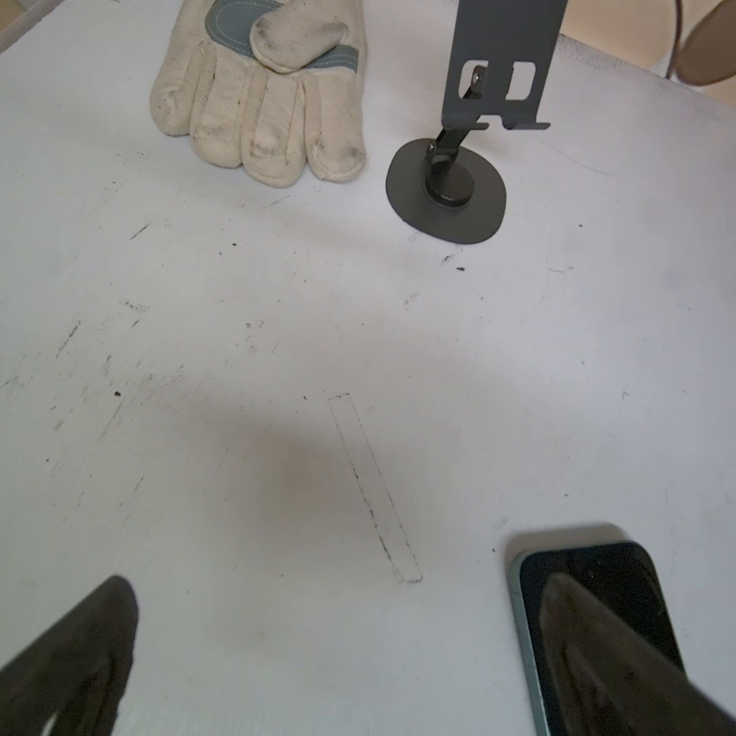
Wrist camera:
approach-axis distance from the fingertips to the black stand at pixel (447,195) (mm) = 224
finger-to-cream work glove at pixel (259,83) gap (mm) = 285
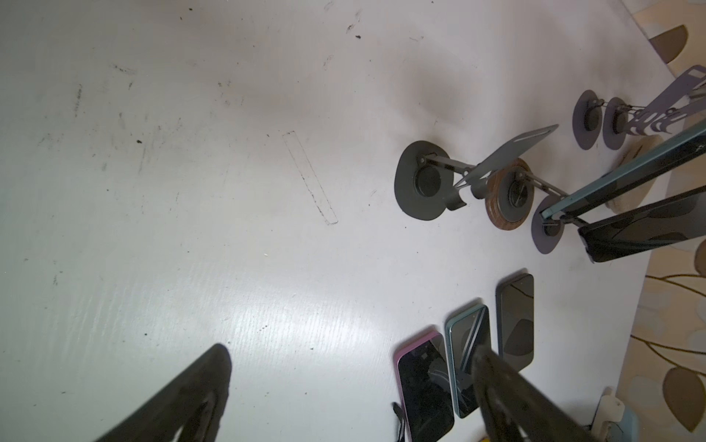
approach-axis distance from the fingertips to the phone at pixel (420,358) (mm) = 132
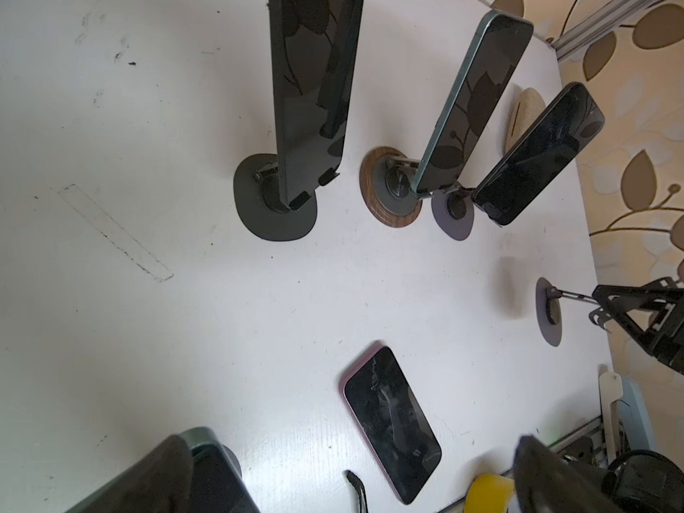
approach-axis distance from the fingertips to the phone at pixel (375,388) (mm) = 181
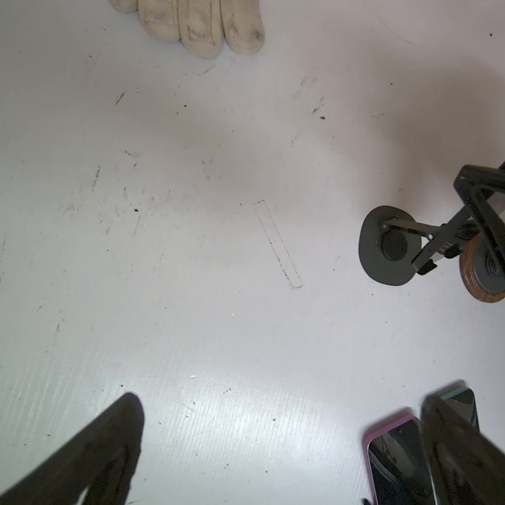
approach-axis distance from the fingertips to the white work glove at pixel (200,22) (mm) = 240
